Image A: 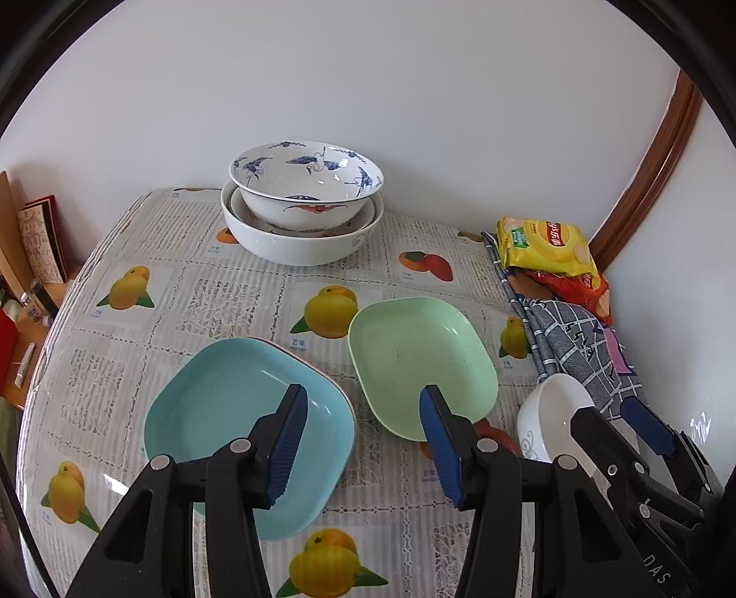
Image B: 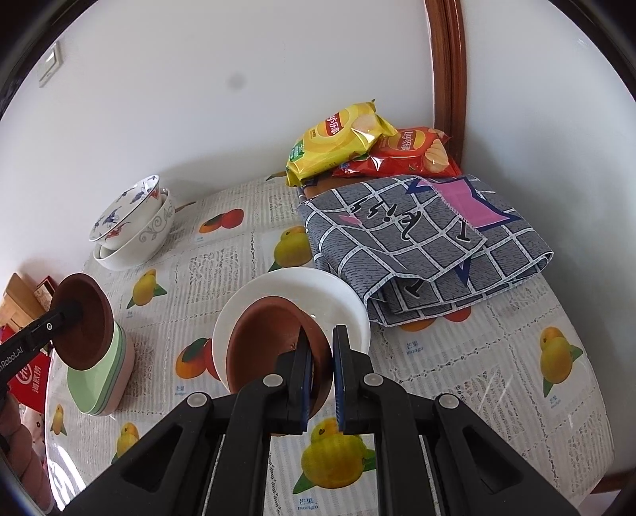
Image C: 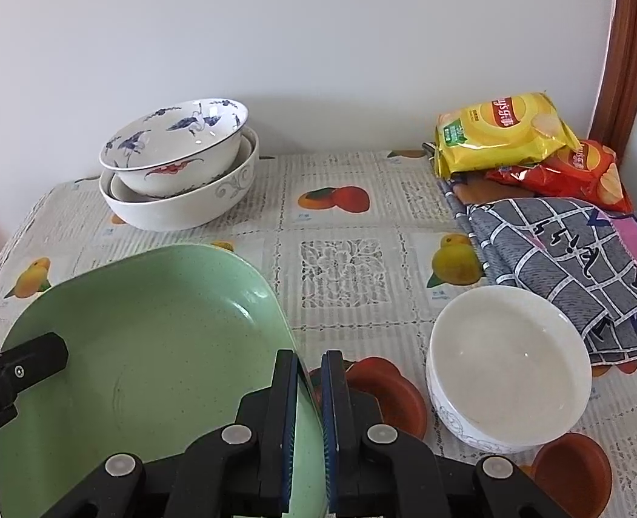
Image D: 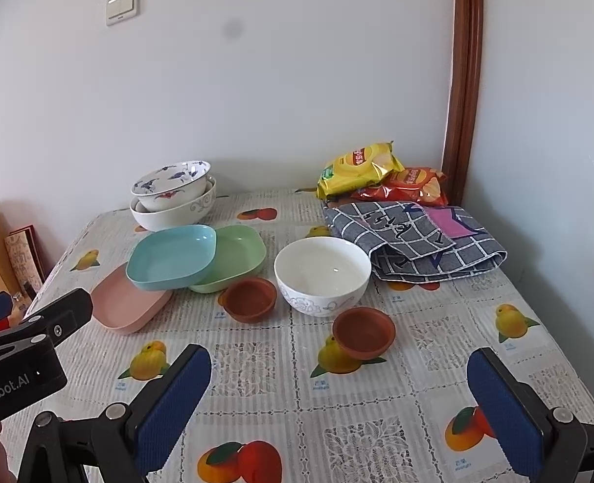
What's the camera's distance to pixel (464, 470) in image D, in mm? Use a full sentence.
The distance from the camera to pixel (464, 470) in image D comes out to 189 millimeters.

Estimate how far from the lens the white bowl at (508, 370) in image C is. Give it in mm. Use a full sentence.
In camera coordinates, the white bowl at (508, 370) in image C has a depth of 253 millimeters.

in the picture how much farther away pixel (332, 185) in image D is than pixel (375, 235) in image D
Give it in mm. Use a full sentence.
Pixel (332, 185) in image D is farther from the camera than pixel (375, 235) in image D by 201 millimeters.

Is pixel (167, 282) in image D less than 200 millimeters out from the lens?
no

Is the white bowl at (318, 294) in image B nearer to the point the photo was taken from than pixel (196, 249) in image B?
yes

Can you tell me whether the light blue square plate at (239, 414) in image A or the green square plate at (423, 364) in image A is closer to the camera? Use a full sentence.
For the light blue square plate at (239, 414) in image A versus the green square plate at (423, 364) in image A, closer to the camera is the light blue square plate.

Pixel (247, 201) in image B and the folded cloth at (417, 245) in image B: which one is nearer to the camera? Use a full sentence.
Between pixel (247, 201) in image B and the folded cloth at (417, 245) in image B, the lens is nearest to the folded cloth at (417, 245) in image B.

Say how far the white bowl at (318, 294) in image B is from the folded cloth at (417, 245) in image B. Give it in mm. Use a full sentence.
The actual distance between the white bowl at (318, 294) in image B and the folded cloth at (417, 245) in image B is close to 120 millimeters.

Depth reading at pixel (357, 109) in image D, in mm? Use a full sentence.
The camera is separated from pixel (357, 109) in image D by 663 millimeters.

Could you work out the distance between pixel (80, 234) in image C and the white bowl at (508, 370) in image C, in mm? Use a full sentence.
The real-world distance between pixel (80, 234) in image C and the white bowl at (508, 370) in image C is approximately 503 millimeters.

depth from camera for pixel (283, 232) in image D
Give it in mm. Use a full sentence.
From the lens, pixel (283, 232) in image D is about 560 millimeters away.

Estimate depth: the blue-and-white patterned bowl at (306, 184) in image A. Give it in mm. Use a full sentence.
Relative to the camera, the blue-and-white patterned bowl at (306, 184) in image A sits at a depth of 361 millimeters.

